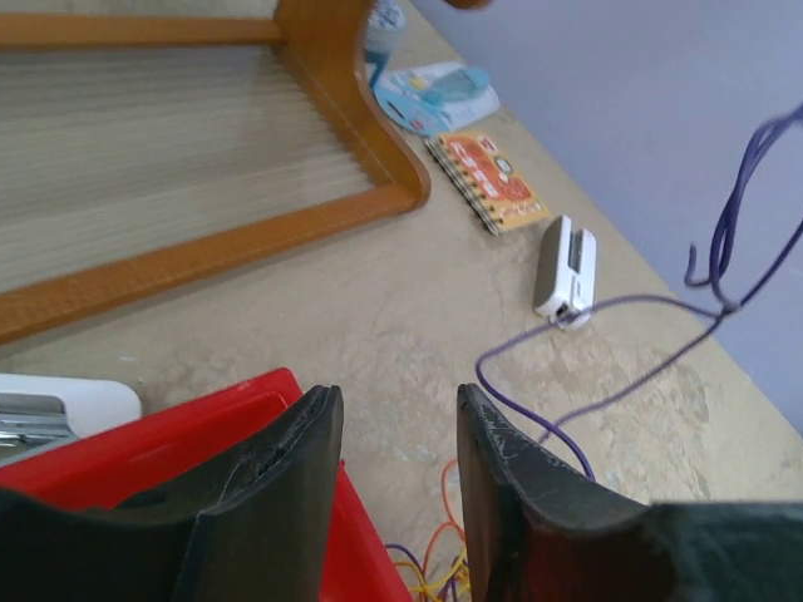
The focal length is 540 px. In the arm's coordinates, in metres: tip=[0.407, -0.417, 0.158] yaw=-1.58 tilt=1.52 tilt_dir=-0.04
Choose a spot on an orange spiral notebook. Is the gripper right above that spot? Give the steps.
Orange spiral notebook: at (492, 179)
Going straight down, the gripper lands at: (269, 532)
Gap right in the picture ≈ 0.132 m
Gap up in the picture ≈ 0.302 m
Picture right, in the arm's axes = (cos(yaw), sin(yaw)) = (cos(-1.58), sin(-1.58)) = (-0.009, -1.000)
Picture up, in the arm's axes = (-sin(yaw), cos(yaw)) = (1.000, -0.009)
Move = gap right * picture right + gap up * picture up = 0.132 * (-0.009, -1.000) + 0.302 * (1.000, -0.009) = (0.301, -0.135) m
Goal = tip + move = (0.407, -0.417) + (0.301, -0.135) = (0.708, -0.552) m
Length of the move = sqrt(0.301^2 + (-0.135)^2) = 0.330 m
Lined up (within 0.02 m)? 0.330 >= 0.02, so no
